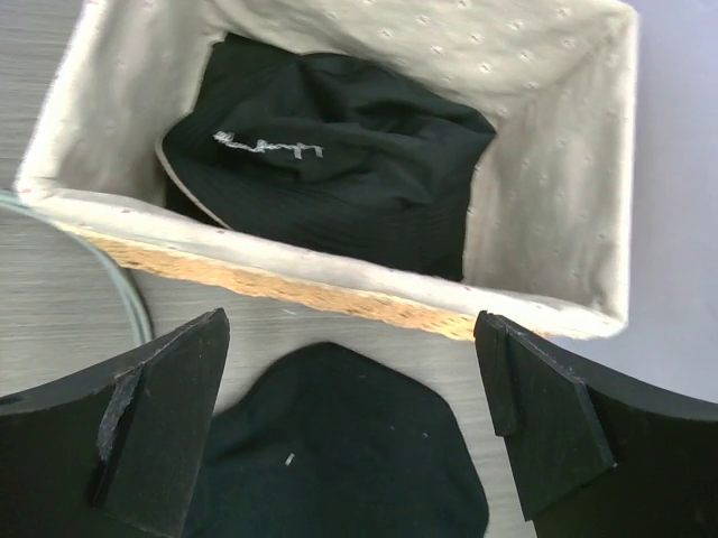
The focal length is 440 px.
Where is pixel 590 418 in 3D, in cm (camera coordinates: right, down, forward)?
(4.2, 2.7, 7.9)

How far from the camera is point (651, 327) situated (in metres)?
0.373

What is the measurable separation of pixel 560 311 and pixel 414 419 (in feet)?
0.665

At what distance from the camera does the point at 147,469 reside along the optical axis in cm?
9.4

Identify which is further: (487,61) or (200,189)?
(487,61)

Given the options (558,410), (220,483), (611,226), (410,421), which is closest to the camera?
(558,410)

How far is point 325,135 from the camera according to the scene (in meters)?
0.334

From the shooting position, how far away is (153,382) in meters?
0.096

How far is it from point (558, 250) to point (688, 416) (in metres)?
0.304

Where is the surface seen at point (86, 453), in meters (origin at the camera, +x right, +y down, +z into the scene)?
(-0.046, 0.031, 0.073)

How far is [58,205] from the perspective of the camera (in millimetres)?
214

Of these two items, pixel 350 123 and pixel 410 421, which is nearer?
pixel 350 123

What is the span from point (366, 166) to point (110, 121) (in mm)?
179

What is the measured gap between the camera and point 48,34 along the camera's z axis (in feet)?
1.323

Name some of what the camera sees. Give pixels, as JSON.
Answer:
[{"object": "tan wicker basket", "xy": [282, 286]}]

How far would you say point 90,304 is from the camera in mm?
375

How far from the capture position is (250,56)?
41.1 centimetres

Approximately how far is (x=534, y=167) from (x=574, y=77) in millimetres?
79
